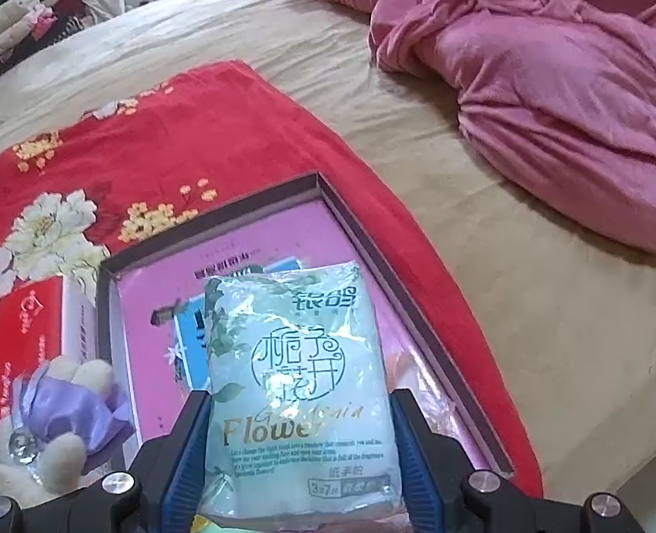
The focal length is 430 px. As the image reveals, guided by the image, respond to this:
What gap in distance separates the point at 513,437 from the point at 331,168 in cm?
30.6

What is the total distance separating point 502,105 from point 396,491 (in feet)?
1.265

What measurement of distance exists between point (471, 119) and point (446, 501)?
42.5 centimetres

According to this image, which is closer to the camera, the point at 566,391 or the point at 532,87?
the point at 566,391

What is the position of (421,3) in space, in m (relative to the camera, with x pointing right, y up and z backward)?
(0.130, 0.353, -0.483)

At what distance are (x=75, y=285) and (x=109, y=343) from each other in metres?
0.056

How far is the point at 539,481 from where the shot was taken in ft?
0.727

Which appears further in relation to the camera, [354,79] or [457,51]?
[354,79]

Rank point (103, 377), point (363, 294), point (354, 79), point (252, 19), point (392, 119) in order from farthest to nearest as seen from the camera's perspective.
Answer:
point (252, 19) > point (354, 79) > point (392, 119) > point (103, 377) > point (363, 294)

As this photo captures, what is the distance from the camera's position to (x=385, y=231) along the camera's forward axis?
357 mm

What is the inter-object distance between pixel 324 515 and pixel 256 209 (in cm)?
32.6

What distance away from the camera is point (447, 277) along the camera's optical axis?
1.037ft

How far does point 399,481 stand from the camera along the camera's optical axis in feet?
0.322

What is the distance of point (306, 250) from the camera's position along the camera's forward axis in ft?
1.196

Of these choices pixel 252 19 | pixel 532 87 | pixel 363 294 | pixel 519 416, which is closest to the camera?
pixel 363 294

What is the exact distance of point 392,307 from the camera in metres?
0.316

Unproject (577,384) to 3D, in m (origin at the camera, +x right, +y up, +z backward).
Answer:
(0.182, -0.082, -0.260)

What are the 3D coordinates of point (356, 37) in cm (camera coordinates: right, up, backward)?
(6.0, 44.1, -73.5)

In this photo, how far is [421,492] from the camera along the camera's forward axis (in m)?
0.081

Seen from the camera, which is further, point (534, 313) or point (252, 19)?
point (252, 19)

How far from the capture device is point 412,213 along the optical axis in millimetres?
383

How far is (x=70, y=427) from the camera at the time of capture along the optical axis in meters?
0.134

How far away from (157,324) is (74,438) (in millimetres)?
211
